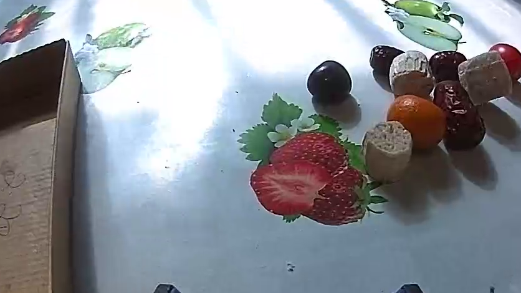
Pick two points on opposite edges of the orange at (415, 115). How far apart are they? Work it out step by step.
Physical size ≈ 3.4 cm
Endpoints: (397, 95), (439, 142)
Size in pixels = √((439 - 397)² + (142 - 95)²) = 63 px
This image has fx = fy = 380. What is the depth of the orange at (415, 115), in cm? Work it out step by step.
Distance = focal length × physical size / size in pixels = 380 × 3.4 / 63 = 20.5 cm
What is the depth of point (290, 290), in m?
0.163
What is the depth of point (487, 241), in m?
0.176
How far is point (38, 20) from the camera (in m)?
0.322
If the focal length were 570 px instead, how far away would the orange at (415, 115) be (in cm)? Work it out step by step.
Distance = focal length × physical size / size in pixels = 570 × 3.4 / 63 = 30.8 cm
